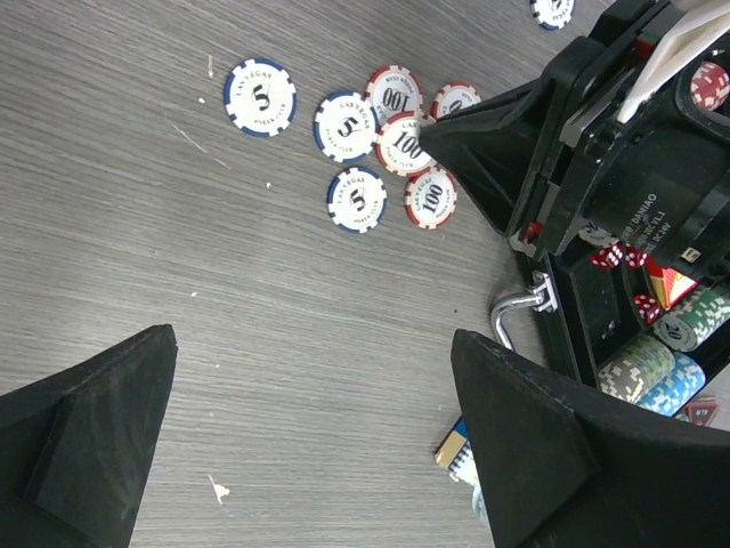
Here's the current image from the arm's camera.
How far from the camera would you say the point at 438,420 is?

About 37.5 centimetres.

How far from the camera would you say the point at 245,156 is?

About 26.4 centimetres.

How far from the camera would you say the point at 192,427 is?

About 28.0 centimetres.

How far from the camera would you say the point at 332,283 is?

About 30.6 centimetres.

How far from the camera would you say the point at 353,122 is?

About 28.6 centimetres.

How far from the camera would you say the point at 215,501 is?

About 29.7 centimetres.

